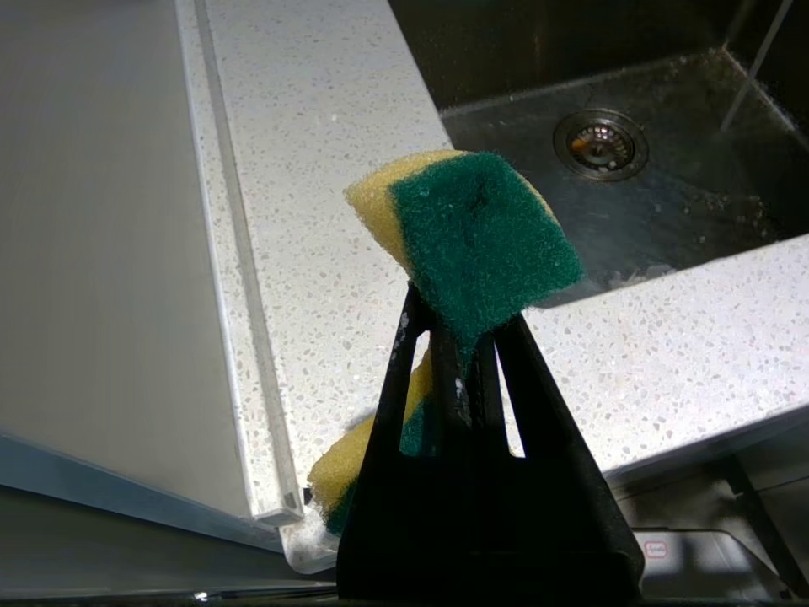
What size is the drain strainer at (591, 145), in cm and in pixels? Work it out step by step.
True size: about 11.4 cm
Endpoints: (554, 145), (646, 145)
Size in the image = 646 - 554 = 92 px
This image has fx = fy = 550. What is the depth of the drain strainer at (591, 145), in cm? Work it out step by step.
Distance from the camera = focal length * true size / size in the image = 550 * 11.4 / 92 = 68.2 cm
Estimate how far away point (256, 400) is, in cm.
27.1
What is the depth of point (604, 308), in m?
0.326
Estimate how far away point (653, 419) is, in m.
0.297
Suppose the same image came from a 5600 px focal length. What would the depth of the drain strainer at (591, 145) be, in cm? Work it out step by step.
Distance from the camera = focal length * true size / size in the image = 5600 * 11.4 / 92 = 693.9 cm
